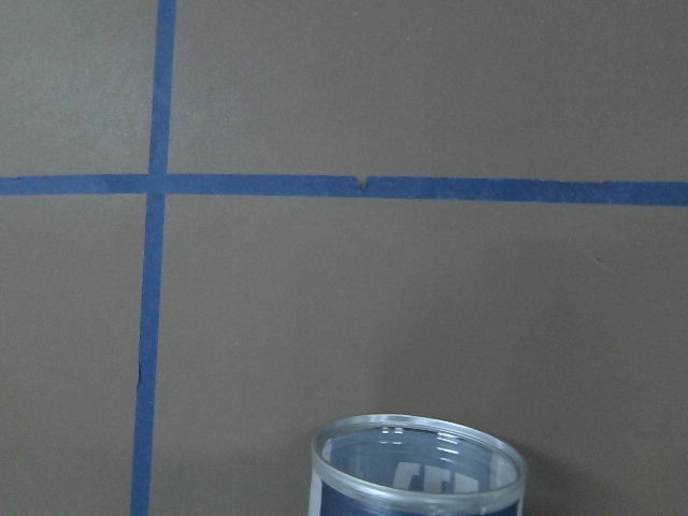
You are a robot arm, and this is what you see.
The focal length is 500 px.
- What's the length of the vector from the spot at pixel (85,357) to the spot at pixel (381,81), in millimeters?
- 200 millimeters
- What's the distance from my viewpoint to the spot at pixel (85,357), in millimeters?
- 254 millimeters
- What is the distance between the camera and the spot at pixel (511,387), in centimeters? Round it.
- 21 centimeters
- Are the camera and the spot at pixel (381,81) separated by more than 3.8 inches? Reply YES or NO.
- YES
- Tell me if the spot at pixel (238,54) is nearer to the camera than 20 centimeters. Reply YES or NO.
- NO
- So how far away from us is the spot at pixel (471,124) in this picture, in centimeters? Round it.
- 22 centimeters
